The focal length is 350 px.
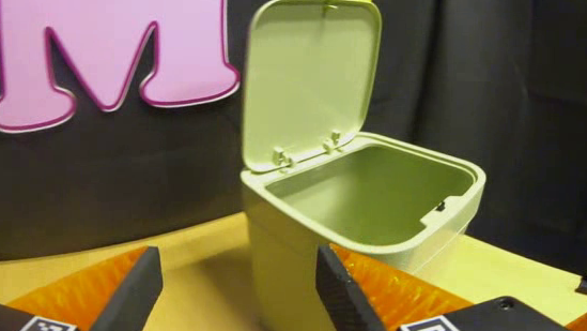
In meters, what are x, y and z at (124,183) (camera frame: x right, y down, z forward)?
(-0.239, 0.038, 0.451)

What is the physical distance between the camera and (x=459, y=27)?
74.5 centimetres

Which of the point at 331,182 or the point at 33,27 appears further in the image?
the point at 331,182

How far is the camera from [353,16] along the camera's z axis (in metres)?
0.324

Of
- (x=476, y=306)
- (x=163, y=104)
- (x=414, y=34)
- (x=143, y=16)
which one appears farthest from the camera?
(x=414, y=34)

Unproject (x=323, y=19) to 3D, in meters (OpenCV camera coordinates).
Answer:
(0.033, -0.157, 0.304)

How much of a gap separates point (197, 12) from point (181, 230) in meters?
0.448

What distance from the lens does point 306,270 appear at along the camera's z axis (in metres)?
0.291

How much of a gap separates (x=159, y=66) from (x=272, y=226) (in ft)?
0.813

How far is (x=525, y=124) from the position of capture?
737 millimetres

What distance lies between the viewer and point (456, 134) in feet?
2.785

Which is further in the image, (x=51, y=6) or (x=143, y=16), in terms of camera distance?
(x=143, y=16)

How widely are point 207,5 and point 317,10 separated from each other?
157 millimetres

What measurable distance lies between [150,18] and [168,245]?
0.442 meters

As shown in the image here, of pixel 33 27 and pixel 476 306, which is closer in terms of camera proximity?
pixel 476 306

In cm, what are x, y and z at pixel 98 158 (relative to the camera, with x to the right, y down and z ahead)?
(-25.2, -0.1, 39.8)

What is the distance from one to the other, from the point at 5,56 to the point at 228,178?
399 mm

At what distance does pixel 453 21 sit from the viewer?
0.743 m

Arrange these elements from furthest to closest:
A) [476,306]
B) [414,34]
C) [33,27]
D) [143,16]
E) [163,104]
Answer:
[414,34] → [163,104] → [143,16] → [33,27] → [476,306]

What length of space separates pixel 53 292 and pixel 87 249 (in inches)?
19.32

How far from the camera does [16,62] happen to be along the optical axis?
25.8 cm

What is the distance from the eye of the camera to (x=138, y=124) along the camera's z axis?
1.337 feet

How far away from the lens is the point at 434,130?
34.36 inches
